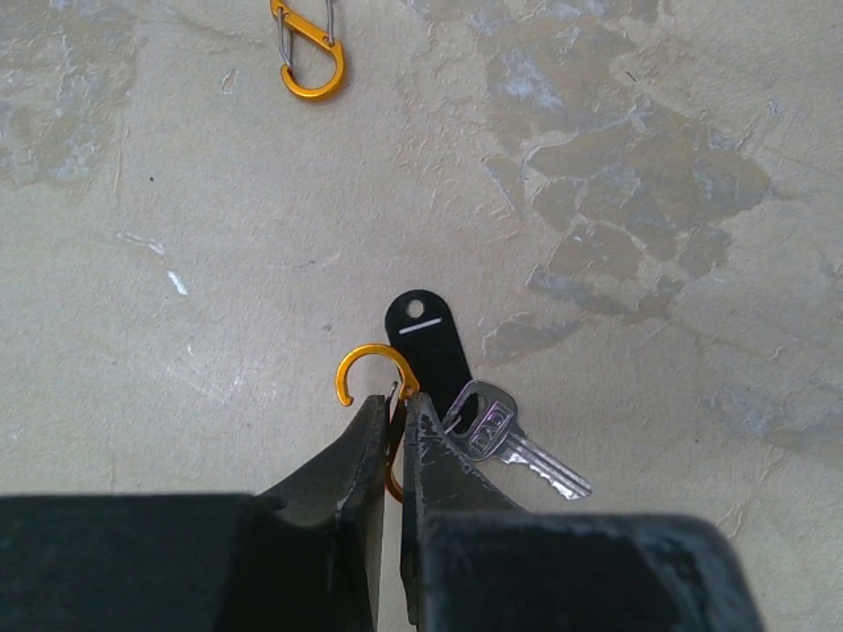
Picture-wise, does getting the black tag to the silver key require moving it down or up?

down

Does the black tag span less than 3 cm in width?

yes

